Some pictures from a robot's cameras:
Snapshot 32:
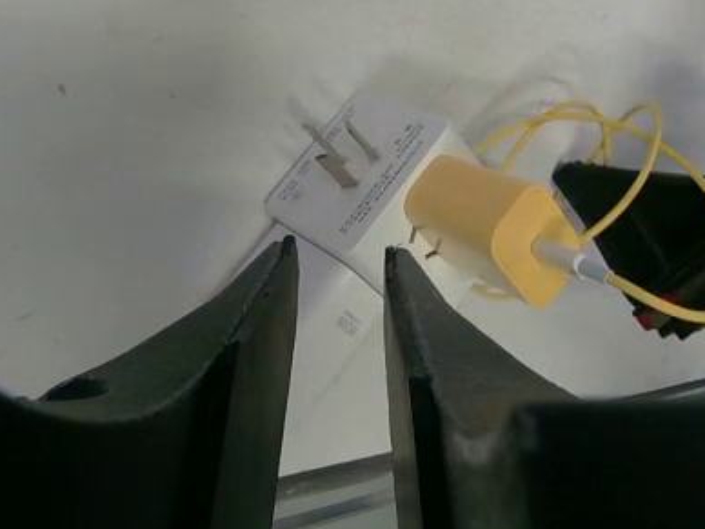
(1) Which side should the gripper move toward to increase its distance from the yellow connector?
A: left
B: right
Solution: A
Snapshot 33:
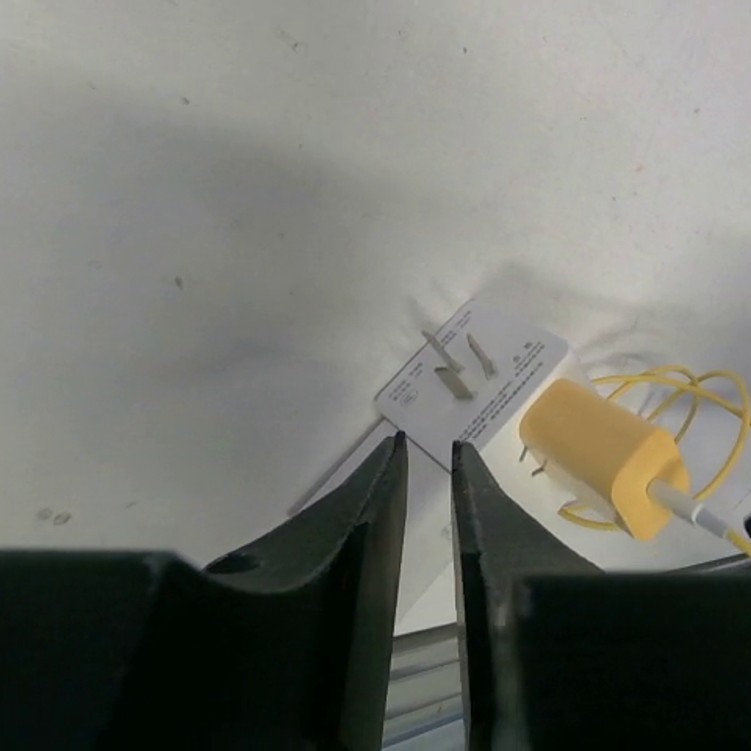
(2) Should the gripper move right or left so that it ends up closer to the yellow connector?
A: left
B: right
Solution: B
